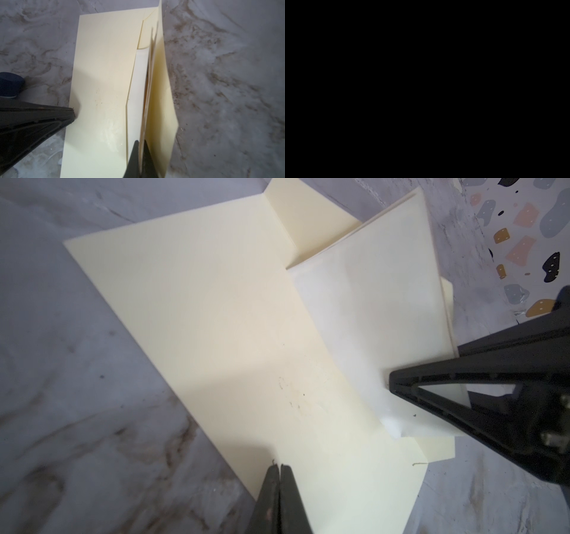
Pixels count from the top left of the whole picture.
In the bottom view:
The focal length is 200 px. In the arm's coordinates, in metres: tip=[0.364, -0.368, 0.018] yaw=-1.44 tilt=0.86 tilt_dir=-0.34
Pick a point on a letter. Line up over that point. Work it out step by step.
Letter: at (370, 316)
Spot straight below the gripper: (274, 478)
Offset right in the image ≈ 0.047 m
Offset up in the image ≈ 0.080 m
Image right, in the arm's axes = (cos(yaw), sin(yaw)) = (cos(-1.44), sin(-1.44)) = (0.130, -0.991)
Image up, in the arm's axes = (-sin(yaw), cos(yaw)) = (0.991, 0.130)
Move = offset right × image right + offset up × image up = 0.047 × (0.130, -0.991) + 0.080 × (0.991, 0.130) = (0.085, -0.036) m
Target = tip + move = (0.364, -0.368) + (0.085, -0.036) = (0.449, -0.404) m
Distance to move = √(0.085² + (-0.036)²) = 0.092 m
Lined up before the move (within 0.02 m)? 0.092 ≥ 0.02, so no
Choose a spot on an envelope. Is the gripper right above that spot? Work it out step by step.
Envelope: at (200, 325)
Spot straight below the gripper: (274, 478)
Offset right in the image ≈ -0.041 m
Offset up in the image ≈ 0.067 m
Image right, in the arm's axes = (cos(yaw), sin(yaw)) = (cos(-1.44), sin(-1.44)) = (0.130, -0.991)
Image up, in the arm's axes = (-sin(yaw), cos(yaw)) = (0.991, 0.130)
Move = offset right × image right + offset up × image up = -0.041 × (0.130, -0.991) + 0.067 × (0.991, 0.130) = (0.061, 0.049) m
Target = tip + move = (0.364, -0.368) + (0.061, 0.049) = (0.425, -0.319) m
Distance to move = √(0.061² + 0.049²) = 0.078 m
Lined up (within 0.02 m)? 0.078 ≥ 0.02, so no
